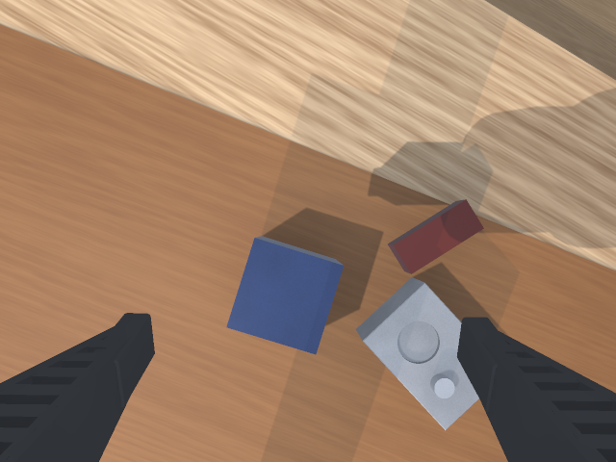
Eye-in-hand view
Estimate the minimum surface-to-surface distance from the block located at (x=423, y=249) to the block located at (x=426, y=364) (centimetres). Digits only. 0.6
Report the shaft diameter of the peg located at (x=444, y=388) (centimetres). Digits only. 1.2
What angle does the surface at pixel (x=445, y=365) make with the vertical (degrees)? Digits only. 90
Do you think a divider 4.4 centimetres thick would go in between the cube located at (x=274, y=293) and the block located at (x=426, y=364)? No.
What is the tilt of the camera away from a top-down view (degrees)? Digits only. 2
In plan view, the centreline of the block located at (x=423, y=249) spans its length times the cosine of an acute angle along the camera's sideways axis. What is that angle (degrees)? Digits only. 32
